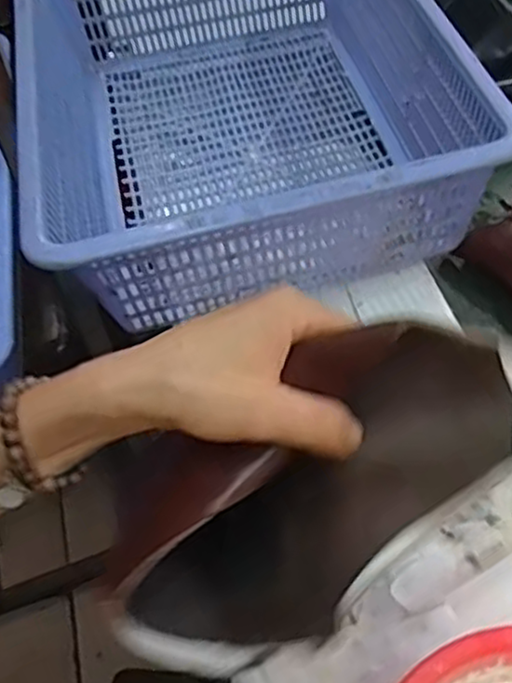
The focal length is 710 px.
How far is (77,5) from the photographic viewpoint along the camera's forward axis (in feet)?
2.558

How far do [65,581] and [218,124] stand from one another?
0.846 metres

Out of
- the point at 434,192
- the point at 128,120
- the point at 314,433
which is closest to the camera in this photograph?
the point at 314,433

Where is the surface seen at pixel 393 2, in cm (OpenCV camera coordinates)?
(14.5, -36.0, 71.4)

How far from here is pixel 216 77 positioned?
82.4 cm

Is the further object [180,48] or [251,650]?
[180,48]

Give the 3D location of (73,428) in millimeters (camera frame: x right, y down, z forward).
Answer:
(-84, 39, 352)

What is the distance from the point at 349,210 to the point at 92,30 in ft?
1.505

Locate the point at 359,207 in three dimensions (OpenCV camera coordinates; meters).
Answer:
(0.079, -0.102, 0.527)

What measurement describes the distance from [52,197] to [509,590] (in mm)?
431

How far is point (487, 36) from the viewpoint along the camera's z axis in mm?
775

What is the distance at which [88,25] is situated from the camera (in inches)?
31.60

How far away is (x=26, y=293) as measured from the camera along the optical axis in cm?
80.2

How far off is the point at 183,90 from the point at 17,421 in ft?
1.898

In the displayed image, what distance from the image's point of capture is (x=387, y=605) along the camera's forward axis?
0.479 meters

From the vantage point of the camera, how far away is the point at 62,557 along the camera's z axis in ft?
4.198

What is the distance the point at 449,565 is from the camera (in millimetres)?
471

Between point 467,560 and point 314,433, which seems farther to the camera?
point 467,560

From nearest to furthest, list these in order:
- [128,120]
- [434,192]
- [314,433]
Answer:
[314,433] < [434,192] < [128,120]

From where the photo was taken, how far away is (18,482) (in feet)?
1.204

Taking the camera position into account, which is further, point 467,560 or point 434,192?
point 434,192

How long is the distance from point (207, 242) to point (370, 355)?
22.2 centimetres

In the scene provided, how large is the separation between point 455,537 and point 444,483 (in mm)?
169
